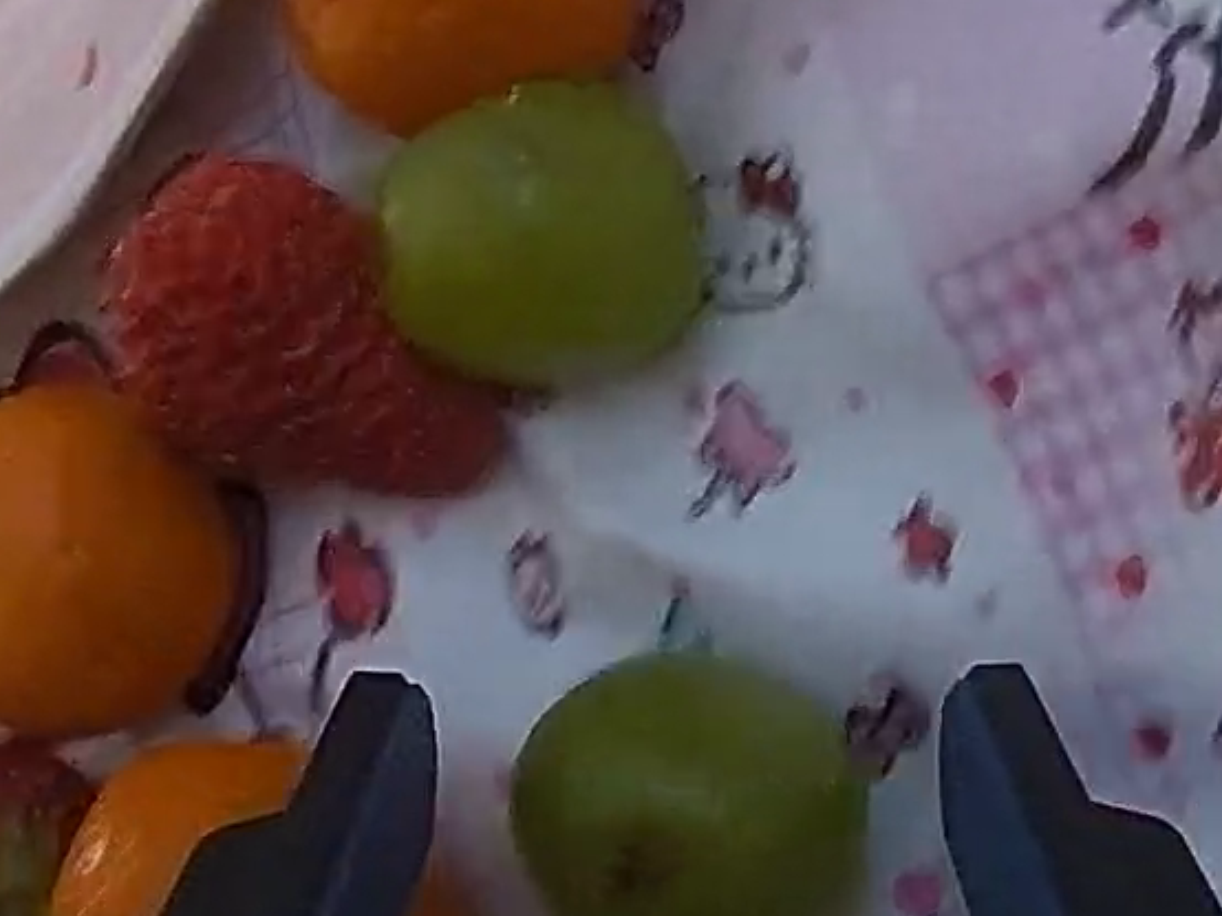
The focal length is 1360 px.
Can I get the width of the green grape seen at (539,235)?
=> 3.1 centimeters
